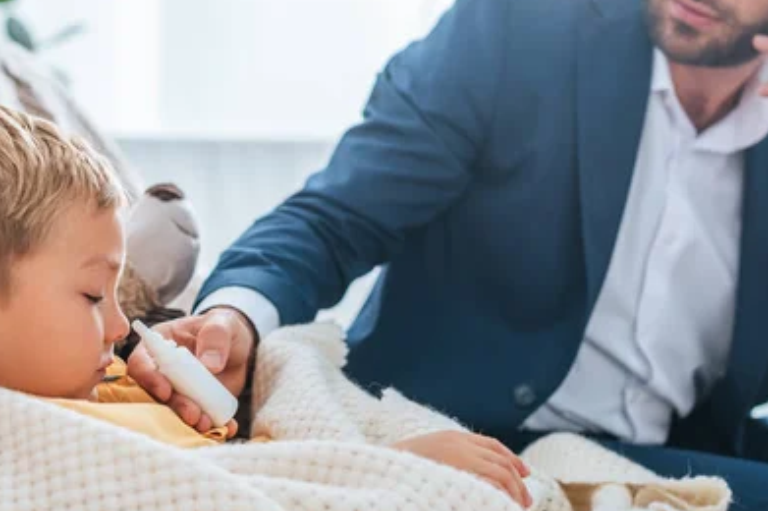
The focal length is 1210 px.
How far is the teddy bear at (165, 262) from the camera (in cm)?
114.8
